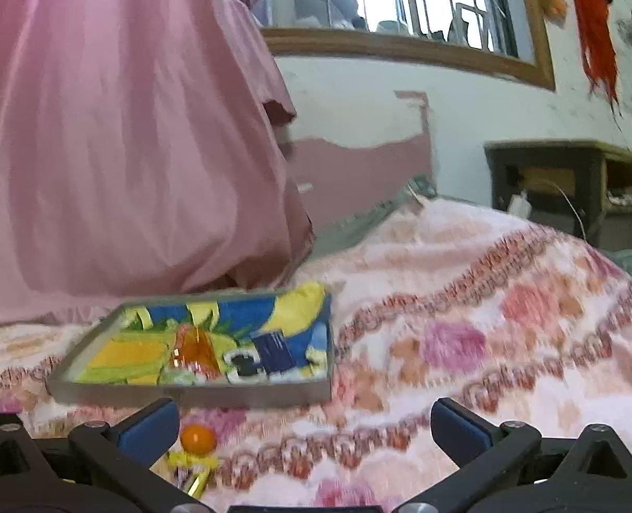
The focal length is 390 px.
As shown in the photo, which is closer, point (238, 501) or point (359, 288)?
point (238, 501)

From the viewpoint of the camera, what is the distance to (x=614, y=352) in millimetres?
353

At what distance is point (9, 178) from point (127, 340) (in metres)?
0.484

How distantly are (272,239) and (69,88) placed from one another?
0.522 meters

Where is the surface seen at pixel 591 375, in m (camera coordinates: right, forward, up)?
(0.312, 0.344, -0.121)

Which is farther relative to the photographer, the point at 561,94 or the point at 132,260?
the point at 561,94

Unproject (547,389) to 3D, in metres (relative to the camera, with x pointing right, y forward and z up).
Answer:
(0.239, 0.331, -0.128)

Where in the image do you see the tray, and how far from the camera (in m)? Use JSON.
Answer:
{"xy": [195, 391], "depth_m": 0.370}

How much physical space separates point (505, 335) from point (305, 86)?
72.0cm

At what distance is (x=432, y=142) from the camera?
0.982 m

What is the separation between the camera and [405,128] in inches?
37.65

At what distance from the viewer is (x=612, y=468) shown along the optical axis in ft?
0.189

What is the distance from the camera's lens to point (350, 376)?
1.415ft

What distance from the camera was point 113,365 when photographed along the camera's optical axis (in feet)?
1.539

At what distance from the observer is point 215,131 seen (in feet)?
2.339

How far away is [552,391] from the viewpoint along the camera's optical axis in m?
0.328

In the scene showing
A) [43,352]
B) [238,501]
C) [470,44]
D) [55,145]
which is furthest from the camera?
[470,44]

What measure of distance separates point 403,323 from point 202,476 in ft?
0.943
